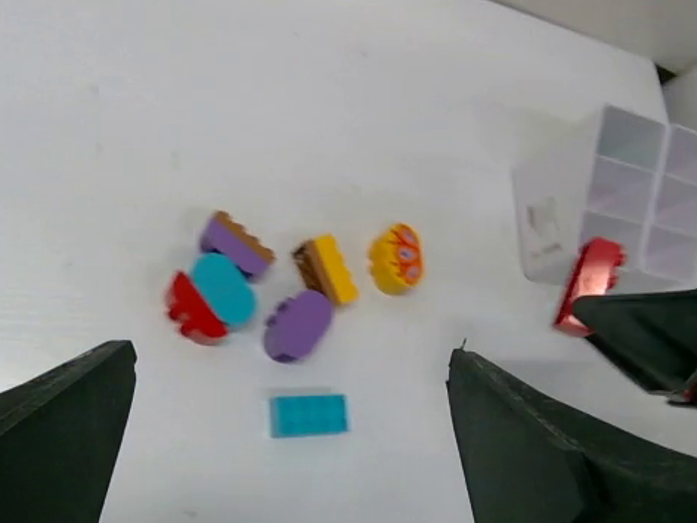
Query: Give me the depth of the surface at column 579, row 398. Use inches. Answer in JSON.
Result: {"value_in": 25.2}
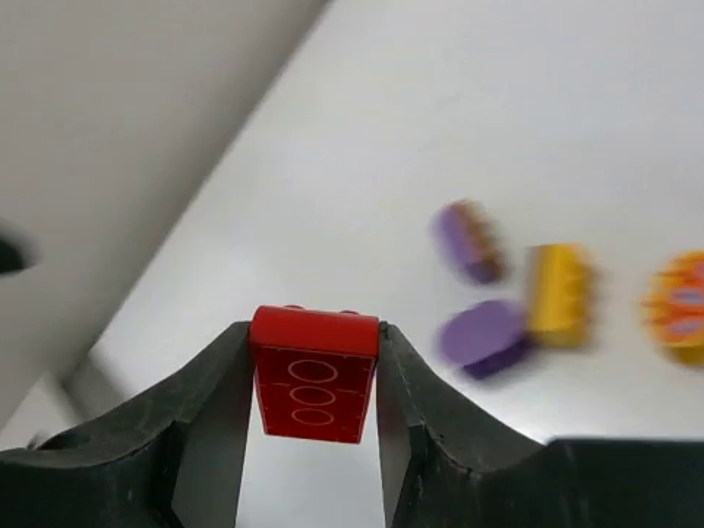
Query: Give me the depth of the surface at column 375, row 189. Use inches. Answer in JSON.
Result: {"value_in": 22.3}
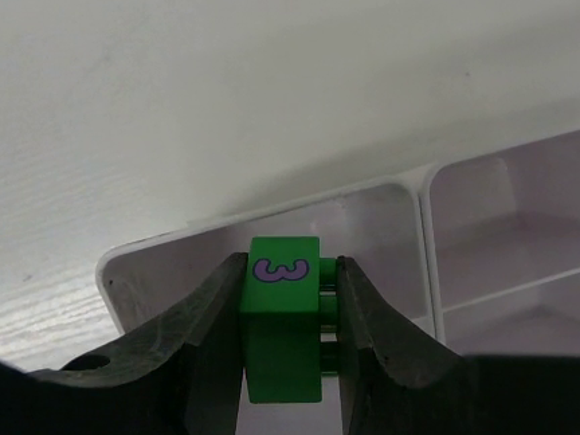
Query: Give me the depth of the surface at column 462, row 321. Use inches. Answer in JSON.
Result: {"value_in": 11.3}
